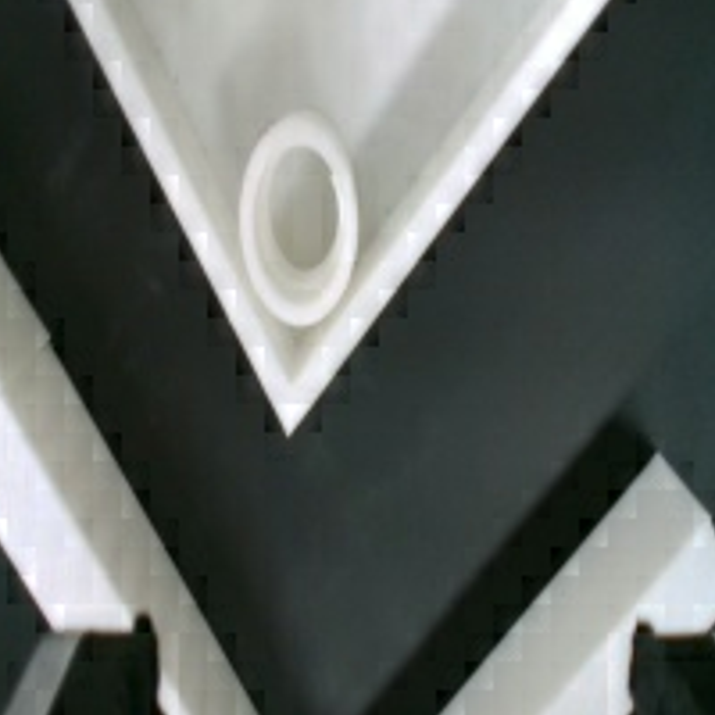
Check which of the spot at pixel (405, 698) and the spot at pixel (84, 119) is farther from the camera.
spot at pixel (405, 698)
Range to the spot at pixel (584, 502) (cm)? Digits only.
21.3
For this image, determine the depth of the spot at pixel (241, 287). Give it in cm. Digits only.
17.9
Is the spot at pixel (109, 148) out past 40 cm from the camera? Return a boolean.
False
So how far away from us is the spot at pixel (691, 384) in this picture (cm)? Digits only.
20.7
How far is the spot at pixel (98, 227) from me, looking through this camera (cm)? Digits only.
18.8
